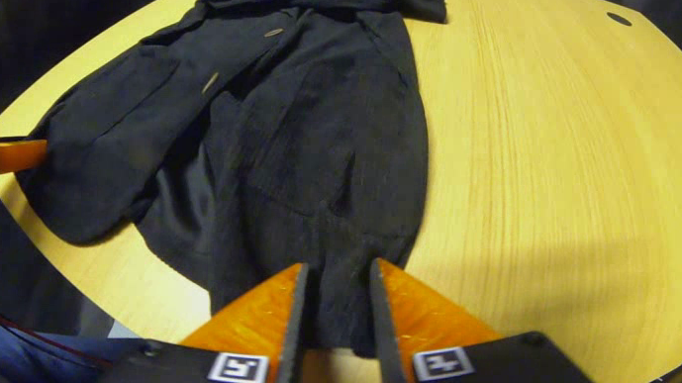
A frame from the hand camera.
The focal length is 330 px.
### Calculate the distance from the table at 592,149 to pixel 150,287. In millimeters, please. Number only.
307

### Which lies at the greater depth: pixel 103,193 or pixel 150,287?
pixel 103,193

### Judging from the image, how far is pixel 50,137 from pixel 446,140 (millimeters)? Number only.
348

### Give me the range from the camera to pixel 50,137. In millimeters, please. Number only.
214

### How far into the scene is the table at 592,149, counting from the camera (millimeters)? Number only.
188

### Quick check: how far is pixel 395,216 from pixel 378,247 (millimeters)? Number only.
23

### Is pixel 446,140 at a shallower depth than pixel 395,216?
No.

